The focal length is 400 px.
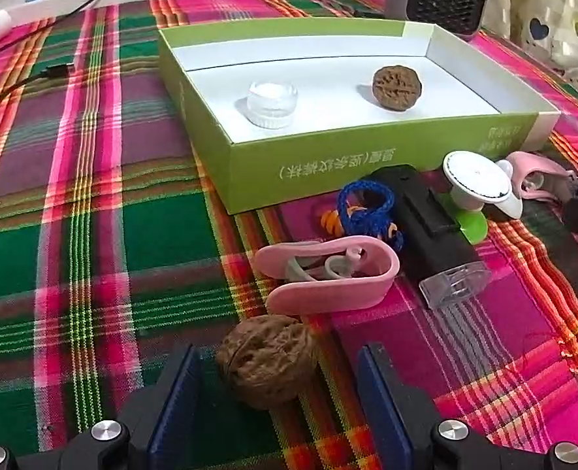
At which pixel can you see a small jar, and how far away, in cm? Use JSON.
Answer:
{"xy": [272, 104], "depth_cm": 20.6}

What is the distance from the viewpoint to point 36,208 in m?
0.16

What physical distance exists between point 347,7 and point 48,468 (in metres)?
0.51

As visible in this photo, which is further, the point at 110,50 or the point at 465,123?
the point at 110,50

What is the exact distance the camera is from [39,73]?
0.751ft

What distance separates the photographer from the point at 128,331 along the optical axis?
0.13 m

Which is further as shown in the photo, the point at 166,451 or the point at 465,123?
the point at 465,123

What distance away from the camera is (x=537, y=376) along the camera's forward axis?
0.431 feet

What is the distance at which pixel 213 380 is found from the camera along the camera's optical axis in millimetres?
121

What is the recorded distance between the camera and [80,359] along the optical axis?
0.12 meters

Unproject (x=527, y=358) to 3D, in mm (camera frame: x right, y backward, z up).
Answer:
(97, -137, -49)

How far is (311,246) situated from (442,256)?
5.1 cm

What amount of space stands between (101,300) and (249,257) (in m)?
0.06

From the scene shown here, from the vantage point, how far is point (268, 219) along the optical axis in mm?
171

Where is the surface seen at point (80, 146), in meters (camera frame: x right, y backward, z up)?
(-0.112, -0.193, 0.049)

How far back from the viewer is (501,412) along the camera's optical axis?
0.395ft

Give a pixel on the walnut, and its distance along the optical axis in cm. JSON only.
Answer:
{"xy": [267, 370], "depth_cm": 10.3}

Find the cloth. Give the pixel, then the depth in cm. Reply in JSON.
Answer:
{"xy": [17, 264], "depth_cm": 14.0}

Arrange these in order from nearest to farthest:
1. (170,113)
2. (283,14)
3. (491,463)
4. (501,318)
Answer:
1. (491,463)
2. (501,318)
3. (170,113)
4. (283,14)

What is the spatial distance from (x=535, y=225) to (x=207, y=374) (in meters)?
0.19
